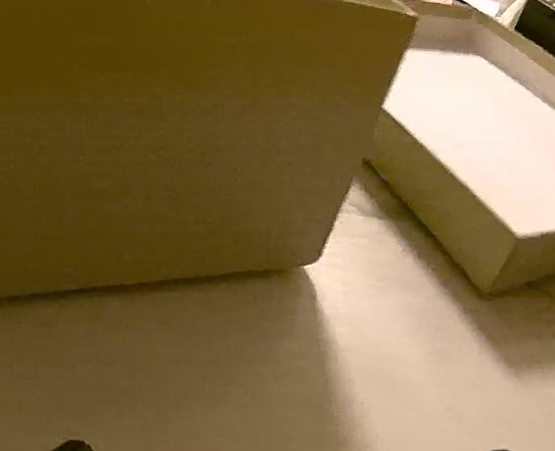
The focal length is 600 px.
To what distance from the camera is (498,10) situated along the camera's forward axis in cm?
222.8

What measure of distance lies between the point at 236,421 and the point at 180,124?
0.095 meters

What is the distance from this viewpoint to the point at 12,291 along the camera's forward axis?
0.182m

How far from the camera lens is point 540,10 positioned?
1.855 m

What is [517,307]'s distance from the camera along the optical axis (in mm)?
276

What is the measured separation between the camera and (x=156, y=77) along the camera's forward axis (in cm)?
15.5

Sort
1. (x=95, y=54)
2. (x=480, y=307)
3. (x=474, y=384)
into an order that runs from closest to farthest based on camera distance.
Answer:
(x=95, y=54) → (x=474, y=384) → (x=480, y=307)

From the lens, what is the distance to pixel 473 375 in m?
0.231

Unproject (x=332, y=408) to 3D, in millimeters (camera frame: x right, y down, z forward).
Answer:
(19, 63, 201)

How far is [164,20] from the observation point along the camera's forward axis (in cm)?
14.5

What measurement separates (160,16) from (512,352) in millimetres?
202

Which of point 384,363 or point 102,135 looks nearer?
point 102,135

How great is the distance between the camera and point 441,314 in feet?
0.839

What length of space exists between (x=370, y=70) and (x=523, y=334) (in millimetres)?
152

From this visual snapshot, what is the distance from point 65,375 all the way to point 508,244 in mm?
185

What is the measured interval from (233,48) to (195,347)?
10.3 centimetres

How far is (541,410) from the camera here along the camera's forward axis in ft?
0.736

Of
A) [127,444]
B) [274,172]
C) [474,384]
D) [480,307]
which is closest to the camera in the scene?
[127,444]

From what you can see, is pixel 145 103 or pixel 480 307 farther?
pixel 480 307

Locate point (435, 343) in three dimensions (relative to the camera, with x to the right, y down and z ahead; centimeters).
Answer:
(6.6, 4.8, 24.0)

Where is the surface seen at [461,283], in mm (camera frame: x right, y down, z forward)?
(88, 26, 276)

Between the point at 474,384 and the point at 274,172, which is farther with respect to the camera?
the point at 474,384

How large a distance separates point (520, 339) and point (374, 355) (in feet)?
0.267
